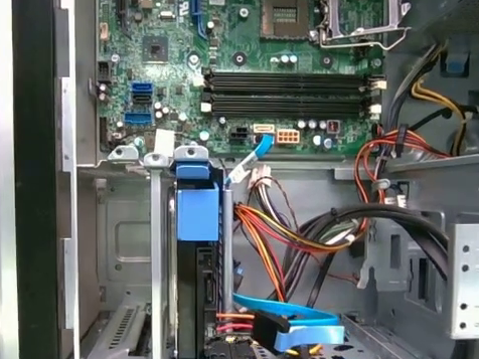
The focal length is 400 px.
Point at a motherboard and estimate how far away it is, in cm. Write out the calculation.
Location: (212, 52)
Edges: (98, 61), (382, 61)
Span in the image = 382 - 98 = 284 px
True span ≈ 24.2 cm
Depth = focal length · true span / span in the image = 400 · 24.2 / 284 = 34.1 cm
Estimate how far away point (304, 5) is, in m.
0.334
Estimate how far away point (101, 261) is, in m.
0.354
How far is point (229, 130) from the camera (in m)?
0.336
